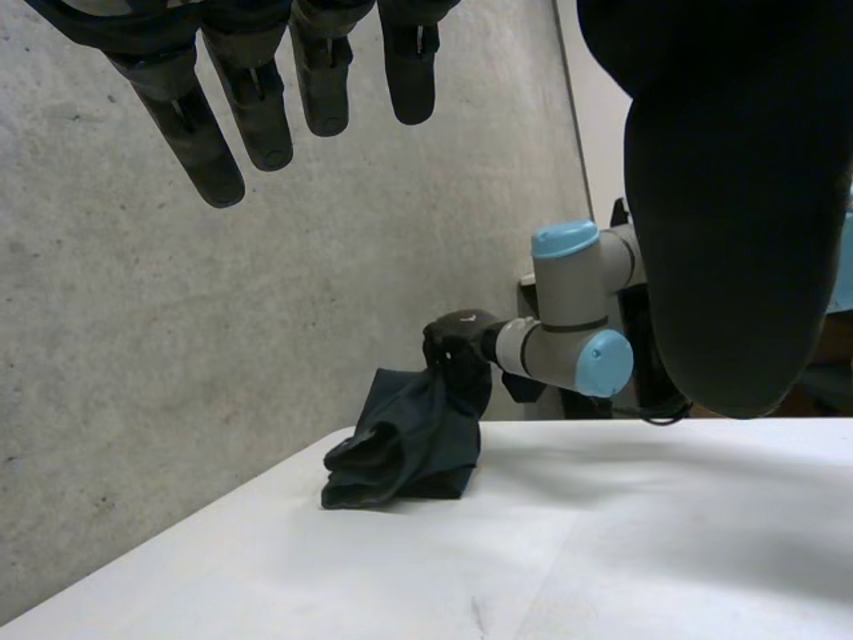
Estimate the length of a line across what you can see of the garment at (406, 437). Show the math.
Actual size: about 16.4 cm
Edges: (405, 373), (407, 497)
Size in pixels = sqrt((407 - 405)^2 + (497 - 373)^2) = 124 px
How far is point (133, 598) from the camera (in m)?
0.55
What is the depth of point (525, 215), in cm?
196.2
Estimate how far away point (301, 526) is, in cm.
62.8
